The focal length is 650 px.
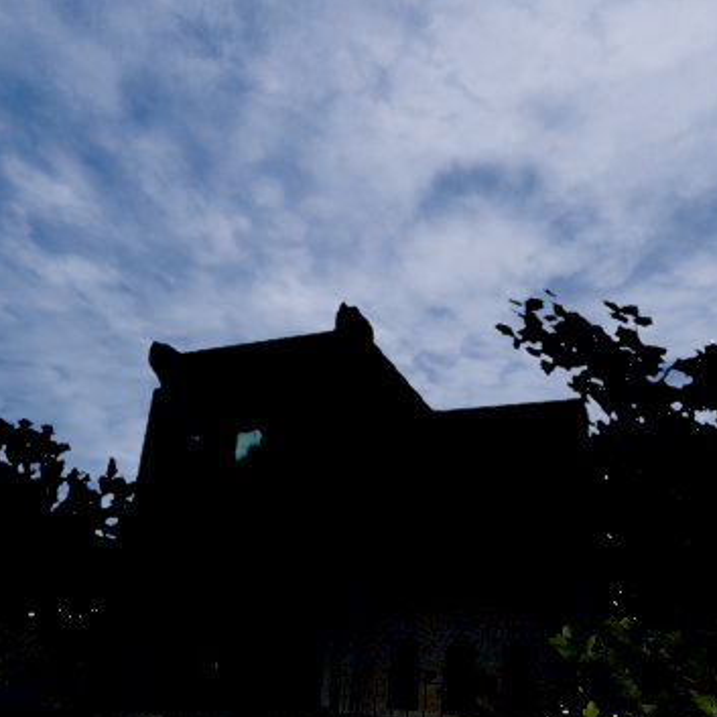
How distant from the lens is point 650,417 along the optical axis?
423 centimetres

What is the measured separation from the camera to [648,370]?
3977mm

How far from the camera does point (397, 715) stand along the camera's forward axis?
1004 centimetres

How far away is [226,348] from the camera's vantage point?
14.6m

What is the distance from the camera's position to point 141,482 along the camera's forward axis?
47.2ft
